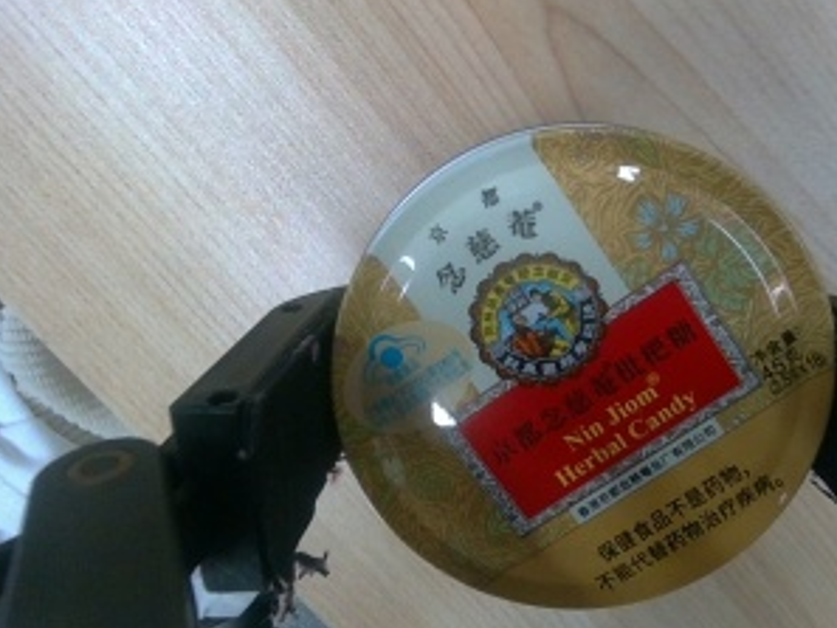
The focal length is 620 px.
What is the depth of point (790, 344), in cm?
7.9
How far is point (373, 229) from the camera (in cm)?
12.7
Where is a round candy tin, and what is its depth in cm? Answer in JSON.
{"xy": [581, 359], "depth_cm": 7.8}
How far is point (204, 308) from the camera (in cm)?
13.1
